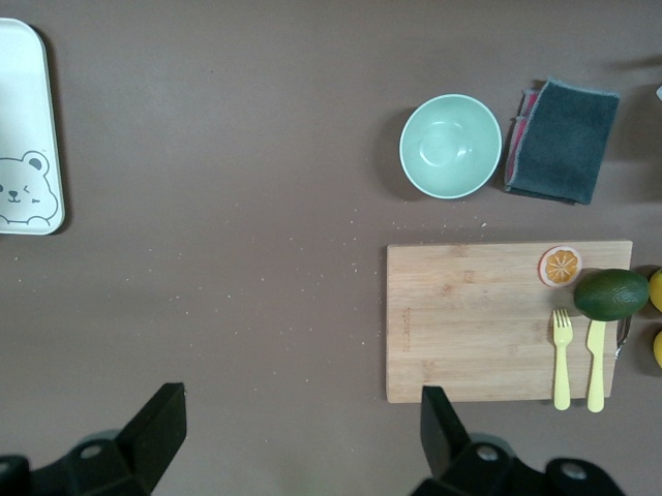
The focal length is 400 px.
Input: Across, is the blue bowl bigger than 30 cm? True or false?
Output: false
